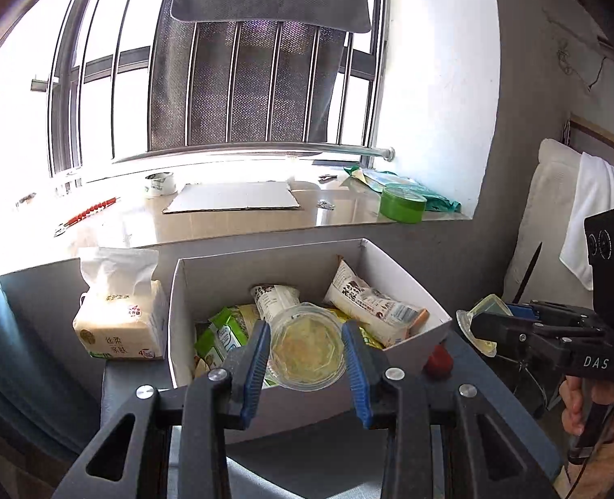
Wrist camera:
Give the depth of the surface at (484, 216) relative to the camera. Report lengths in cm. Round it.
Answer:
Roughly 62 cm
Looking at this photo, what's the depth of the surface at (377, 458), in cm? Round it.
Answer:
Roughly 20 cm
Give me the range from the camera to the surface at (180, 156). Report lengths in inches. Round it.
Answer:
Roughly 26 in
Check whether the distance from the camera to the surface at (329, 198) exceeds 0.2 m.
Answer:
Yes
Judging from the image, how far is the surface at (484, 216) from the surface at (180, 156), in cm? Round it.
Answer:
Roughly 94 cm
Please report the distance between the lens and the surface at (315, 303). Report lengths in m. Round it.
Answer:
Roughly 0.41 m
